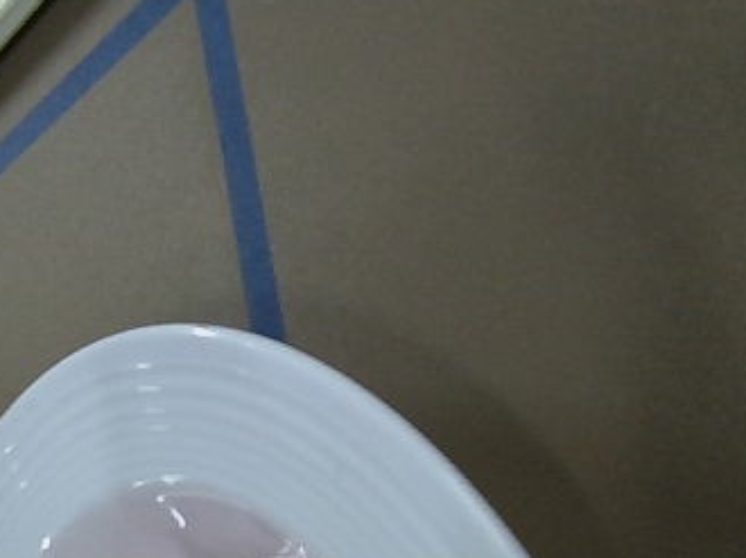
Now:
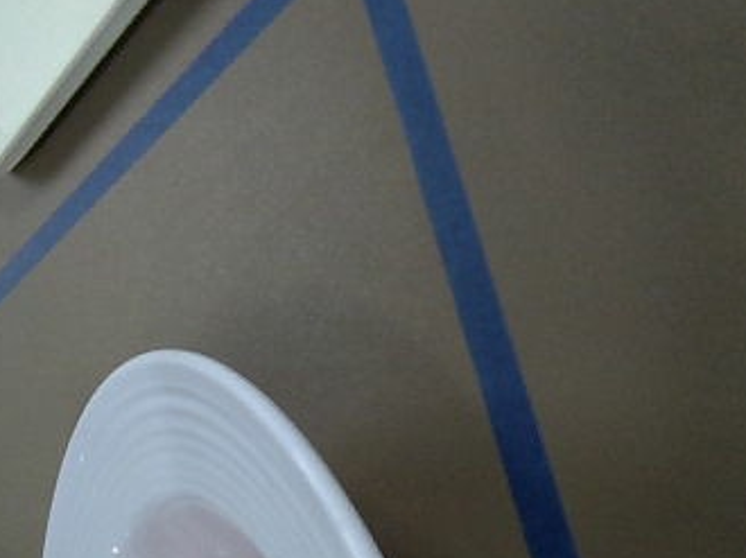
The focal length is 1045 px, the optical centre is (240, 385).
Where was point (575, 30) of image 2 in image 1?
[359, 96]
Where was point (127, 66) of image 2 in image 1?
[10, 74]
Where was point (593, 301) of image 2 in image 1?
[352, 335]
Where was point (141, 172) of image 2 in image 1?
[13, 175]
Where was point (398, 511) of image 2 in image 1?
hidden
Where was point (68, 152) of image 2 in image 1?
out of view
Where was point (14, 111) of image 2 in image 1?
out of view
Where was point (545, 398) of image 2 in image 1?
hidden
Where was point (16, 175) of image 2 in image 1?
out of view
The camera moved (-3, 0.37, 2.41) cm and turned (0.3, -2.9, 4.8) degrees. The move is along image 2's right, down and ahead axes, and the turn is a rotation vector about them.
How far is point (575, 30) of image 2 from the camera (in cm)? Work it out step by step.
In image 1: (359, 96)
Lens distortion: small
Without the rotation = (359, 96) rotated by (-0.3, 2.9, -4.8) degrees = (388, 89)
Disparity in x = 388 - 575 = -187 px
Pixels from centre = 388 - 240 = 148 px
Depth = (focal length * move right - pixels from centre * move ahead) / disparity = (1045 * (-3) - 148 * 2.41) / (-187) = (-3135 - 356.68) / (-187) = -3491.68 / (-187) = 18.7 cm
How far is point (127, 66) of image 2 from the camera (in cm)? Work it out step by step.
In image 1: (10, 74)
Lens distortion: small
Without the rotation = (10, 74) rotated by (-0.3, 2.9, -4.8) degrees = (41, 101)
Disparity in x = 41 - 127 = -86 px
Pixels from centre = 41 - 240 = -199 px
Depth = (focal length * move right - pixels from centre * move ahead) / disparity = (1045 * (-3) - (-199) * 2.41) / (-86) = (-3135 - (-479.59)) / (-86) = -2655.41 / (-86) = 30.9 cm
